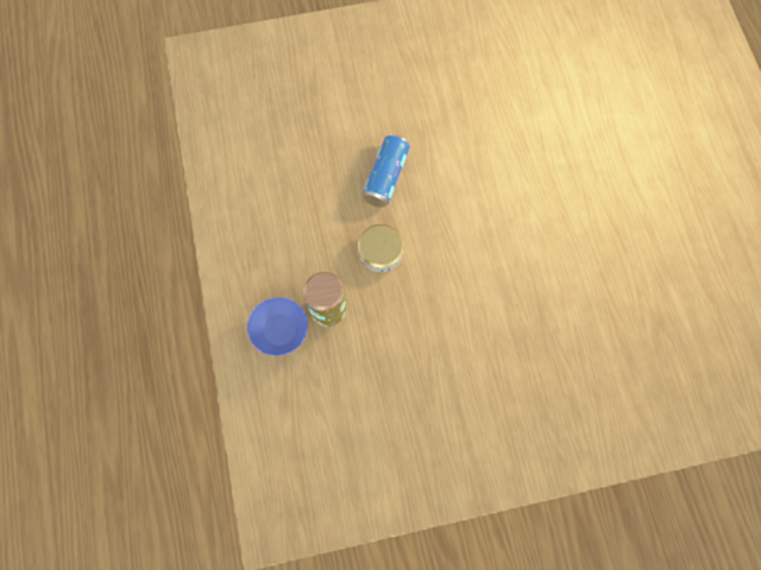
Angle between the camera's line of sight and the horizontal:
73 degrees
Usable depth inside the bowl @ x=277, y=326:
2.7 centimeters
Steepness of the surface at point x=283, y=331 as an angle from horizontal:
0 degrees
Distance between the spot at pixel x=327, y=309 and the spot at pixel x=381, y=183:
28.2 centimeters
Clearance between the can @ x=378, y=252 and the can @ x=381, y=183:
4.1 centimeters
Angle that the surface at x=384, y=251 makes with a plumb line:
90 degrees
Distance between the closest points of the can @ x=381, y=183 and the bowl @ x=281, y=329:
23.9 centimeters
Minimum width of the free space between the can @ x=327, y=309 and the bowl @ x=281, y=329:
0.9 centimeters
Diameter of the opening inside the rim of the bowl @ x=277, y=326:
10.3 centimeters
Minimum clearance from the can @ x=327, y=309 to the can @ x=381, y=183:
18.7 centimeters
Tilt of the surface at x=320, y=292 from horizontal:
0 degrees
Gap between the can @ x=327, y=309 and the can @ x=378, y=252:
7.2 centimeters
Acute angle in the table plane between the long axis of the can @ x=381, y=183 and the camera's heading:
17 degrees
